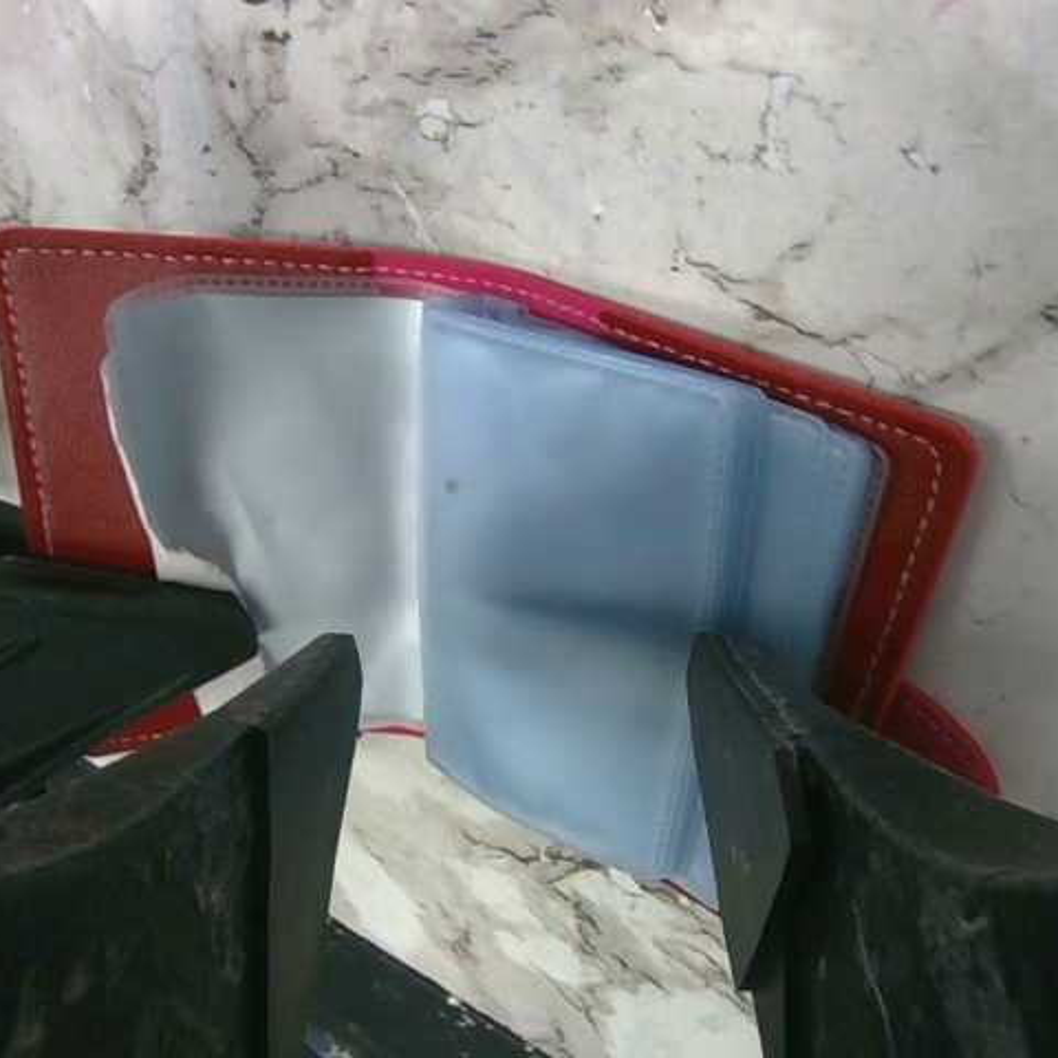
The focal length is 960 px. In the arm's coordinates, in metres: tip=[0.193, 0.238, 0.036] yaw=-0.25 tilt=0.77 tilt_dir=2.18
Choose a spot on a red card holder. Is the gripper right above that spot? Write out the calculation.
Red card holder: at (60, 274)
Spot straight below the gripper: (570, 624)
Error right in the picture ≈ -0.069 m
Error up in the picture ≈ 0.055 m
Picture right, in the arm's axes = (cos(yaw), sin(yaw)) = (cos(-0.25), sin(-0.25)) = (0.969, -0.247)
Picture up, in the arm's axes = (-sin(yaw), cos(yaw)) = (0.247, 0.969)
Move = error right × picture right + error up × picture up = -0.069 × (0.969, -0.247) + 0.055 × (0.247, 0.969) = (-0.053, 0.070) m
New position = tip + move = (0.193, 0.238) + (-0.053, 0.070) = (0.140, 0.308) m
Length of the move = √((-0.053)² + 0.070²) = 0.088 m
Lined up (within 0.02 m)? 0.088 ≥ 0.02, so no
